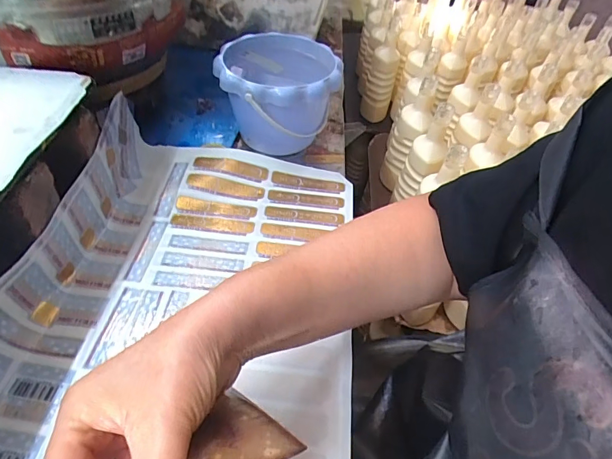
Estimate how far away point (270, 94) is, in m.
0.486
